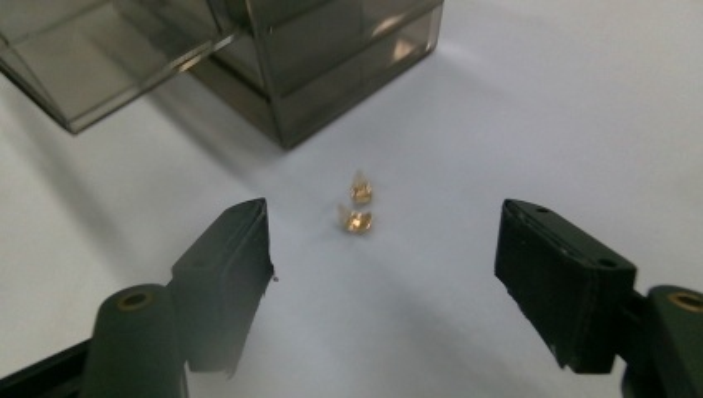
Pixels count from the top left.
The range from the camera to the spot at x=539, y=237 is 7.9 centimetres.
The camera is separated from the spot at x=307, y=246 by 16.9 centimetres.
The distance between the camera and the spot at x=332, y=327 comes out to 14.7 centimetres.
